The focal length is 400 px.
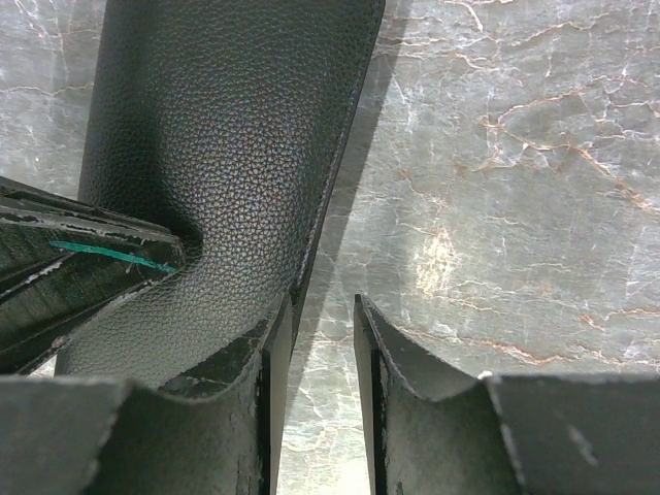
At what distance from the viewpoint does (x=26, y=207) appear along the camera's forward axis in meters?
0.114

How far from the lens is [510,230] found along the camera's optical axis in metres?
0.168

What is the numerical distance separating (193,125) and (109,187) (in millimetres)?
44

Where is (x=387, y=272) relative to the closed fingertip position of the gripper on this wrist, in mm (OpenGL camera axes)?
(28, 10, -28)

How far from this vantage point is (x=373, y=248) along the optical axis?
0.578 ft

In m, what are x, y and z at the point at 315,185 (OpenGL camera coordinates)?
(-0.005, 0.024, -0.151)

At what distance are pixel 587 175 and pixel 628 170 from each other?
0.61 inches

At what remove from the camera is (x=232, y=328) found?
0.165 metres

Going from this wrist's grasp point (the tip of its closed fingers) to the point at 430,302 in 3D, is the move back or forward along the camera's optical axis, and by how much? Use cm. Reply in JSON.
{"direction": "forward", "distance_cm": 2.8}

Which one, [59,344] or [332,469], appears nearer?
[59,344]

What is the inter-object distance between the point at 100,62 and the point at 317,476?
210 mm

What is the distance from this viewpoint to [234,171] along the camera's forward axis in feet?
0.504

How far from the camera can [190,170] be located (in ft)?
0.510

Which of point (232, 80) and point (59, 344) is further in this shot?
point (232, 80)

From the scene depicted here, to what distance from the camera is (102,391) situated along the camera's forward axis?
0.111 feet

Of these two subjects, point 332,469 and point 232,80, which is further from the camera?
point 332,469

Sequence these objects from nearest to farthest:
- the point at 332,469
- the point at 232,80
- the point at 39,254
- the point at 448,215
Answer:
the point at 39,254
the point at 232,80
the point at 448,215
the point at 332,469

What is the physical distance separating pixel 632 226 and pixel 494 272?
57 millimetres

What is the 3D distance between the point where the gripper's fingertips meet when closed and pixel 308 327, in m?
0.041

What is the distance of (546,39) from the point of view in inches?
6.06

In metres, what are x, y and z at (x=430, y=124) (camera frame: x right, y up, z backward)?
(0.042, 0.051, -0.164)

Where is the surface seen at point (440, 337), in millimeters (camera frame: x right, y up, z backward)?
(50, -40, -180)

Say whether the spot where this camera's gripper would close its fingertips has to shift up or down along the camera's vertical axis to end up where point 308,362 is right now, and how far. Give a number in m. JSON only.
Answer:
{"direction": "down", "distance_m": 0.033}

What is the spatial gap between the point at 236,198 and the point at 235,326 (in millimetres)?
52

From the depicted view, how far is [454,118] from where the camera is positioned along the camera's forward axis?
0.163 meters

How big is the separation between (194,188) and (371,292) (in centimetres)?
8.6

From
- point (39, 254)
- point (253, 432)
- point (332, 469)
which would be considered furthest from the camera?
point (332, 469)
